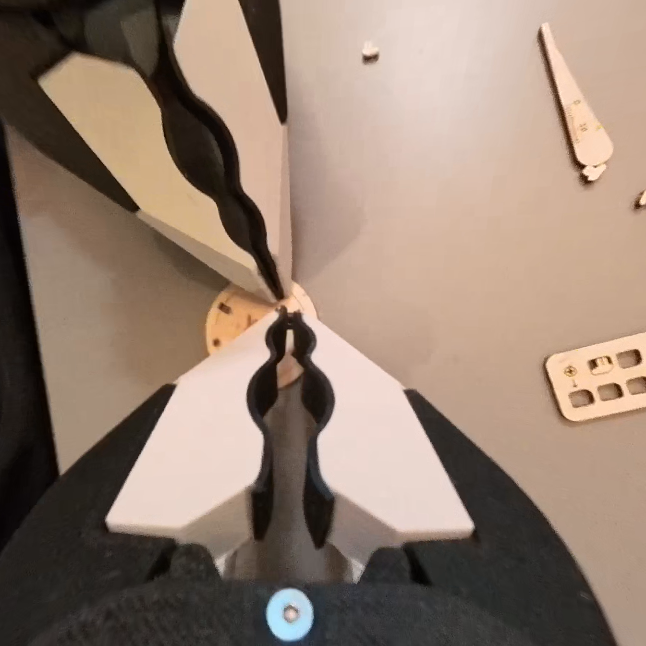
When point column 504, row 310 and point column 417, row 539 are compared by camera distance, the farther is point column 504, row 310.
Point column 271, row 81 and point column 504, row 310 are 4.6 inches apart.
Along the camera's viewing axis, point column 150, row 532 is 2.3 inches out.
